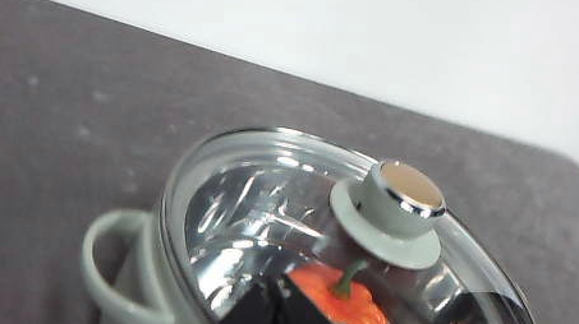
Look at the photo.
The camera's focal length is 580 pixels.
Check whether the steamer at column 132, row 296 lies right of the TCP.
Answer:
Nope.
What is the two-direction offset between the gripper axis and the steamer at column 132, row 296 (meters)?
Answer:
The gripper should go 0.070 meters left and 0.085 meters down.
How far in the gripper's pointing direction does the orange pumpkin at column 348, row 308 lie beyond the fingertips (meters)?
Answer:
0.188 meters ahead.
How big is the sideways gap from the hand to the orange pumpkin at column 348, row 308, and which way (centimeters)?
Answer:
Estimate: 4.5 centimeters right.
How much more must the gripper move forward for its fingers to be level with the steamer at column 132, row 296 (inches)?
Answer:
Estimated 5.3 inches.
